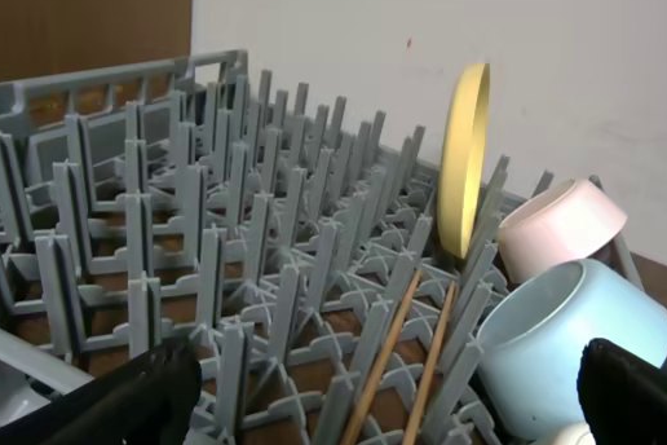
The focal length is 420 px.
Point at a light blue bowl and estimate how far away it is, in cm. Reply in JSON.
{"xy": [578, 304], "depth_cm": 22.0}
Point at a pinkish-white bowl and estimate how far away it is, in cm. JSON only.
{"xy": [569, 220], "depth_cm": 34.0}
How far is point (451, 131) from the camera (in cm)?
31.8
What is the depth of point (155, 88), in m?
0.442
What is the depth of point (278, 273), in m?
0.341
